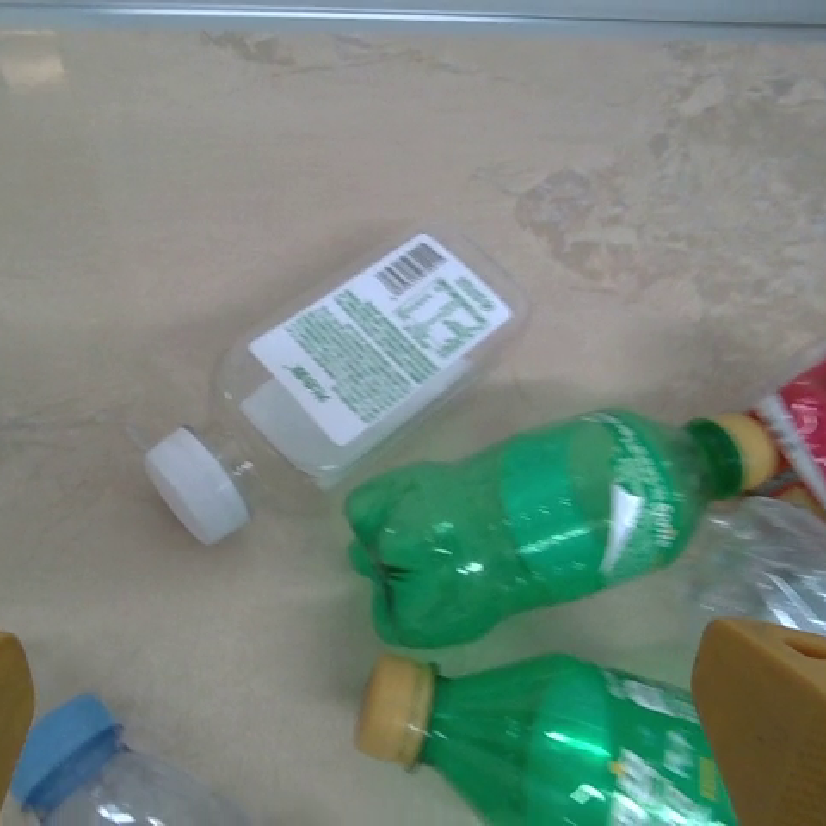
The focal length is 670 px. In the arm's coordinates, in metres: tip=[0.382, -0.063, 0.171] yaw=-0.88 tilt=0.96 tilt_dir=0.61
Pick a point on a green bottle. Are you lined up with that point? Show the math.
Green bottle: at (575, 506)
Going straight down, the gripper lands at: (299, 725)
Gap right in the image ~ 0.082 m
Gap up in the image ~ 0.061 m
Image right, in the arm's axes = (cos(yaw), sin(yaw)) = (cos(-0.88), sin(-0.88)) = (0.637, -0.771)
Image up, in the arm's axes = (-sin(yaw), cos(yaw)) = (0.771, 0.637)
Move = gap right * image right + gap up * image up = 0.082 * (0.637, -0.771) + 0.061 * (0.771, 0.637) = (0.099, -0.024) m
Target = tip + move = (0.382, -0.063) + (0.099, -0.024) = (0.481, -0.087) m
Distance to move = sqrt(0.099**2 + (-0.024)**2) = 0.102 m
Lined up (within 0.02 m)? 0.102 >= 0.02, so no
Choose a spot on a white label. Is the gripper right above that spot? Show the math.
White label: at (403, 319)
Going straight down, the gripper lands at: (299, 725)
Gap right in the image ~ 0.032 m
Gap up in the image ~ 0.141 m
Image right, in the arm's axes = (cos(yaw), sin(yaw)) = (cos(-0.88), sin(-0.88)) = (0.637, -0.771)
Image up, in the arm's axes = (-sin(yaw), cos(yaw)) = (0.771, 0.637)
Move = gap right * image right + gap up * image up = 0.032 * (0.637, -0.771) + 0.141 * (0.771, 0.637) = (0.129, 0.065) m
Target = tip + move = (0.382, -0.063) + (0.129, 0.065) = (0.511, 0.002) m
Distance to move = sqrt(0.129**2 + 0.065**2) = 0.144 m
Lined up (within 0.02 m)? 0.144 >= 0.02, so no
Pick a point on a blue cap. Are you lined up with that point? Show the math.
Blue cap: at (71, 744)
Going straight down, the gripper lands at: (299, 725)
Gap right in the image ~ -0.065 m
Gap up in the image ~ -0.008 m
Image right, in the arm's axes = (cos(yaw), sin(yaw)) = (cos(-0.88), sin(-0.88)) = (0.637, -0.771)
Image up, in the arm's axes = (-sin(yaw), cos(yaw)) = (0.771, 0.637)
Move = gap right * image right + gap up * image up = -0.065 * (0.637, -0.771) + (-0.008) * (0.771, 0.637) = (-0.048, 0.045) m
Target = tip + move = (0.382, -0.063) + (-0.048, 0.045) = (0.334, -0.018) m
Distance to move = sqrt((-0.048)**2 + 0.045**2) = 0.066 m
Lined up (within 0.02 m)? 0.066 >= 0.02, so no
